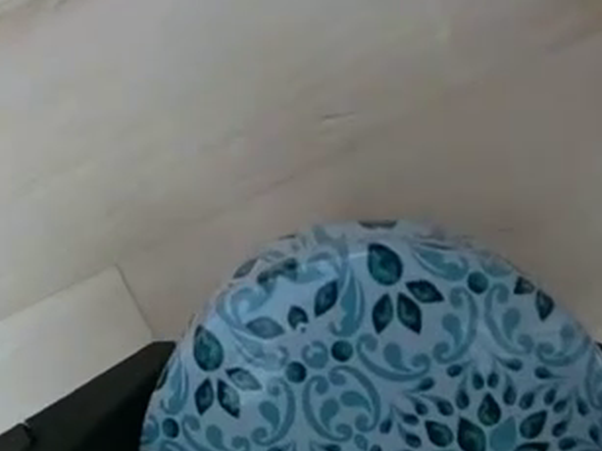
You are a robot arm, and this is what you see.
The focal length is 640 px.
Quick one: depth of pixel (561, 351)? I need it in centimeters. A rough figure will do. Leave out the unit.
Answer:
7
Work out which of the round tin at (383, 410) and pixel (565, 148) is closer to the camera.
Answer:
round tin at (383, 410)
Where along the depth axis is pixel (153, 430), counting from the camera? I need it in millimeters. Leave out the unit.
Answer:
76
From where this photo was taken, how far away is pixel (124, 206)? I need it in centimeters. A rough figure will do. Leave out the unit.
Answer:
11
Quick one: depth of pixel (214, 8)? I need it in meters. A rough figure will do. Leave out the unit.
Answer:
0.10
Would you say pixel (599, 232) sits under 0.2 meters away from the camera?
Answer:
Yes.
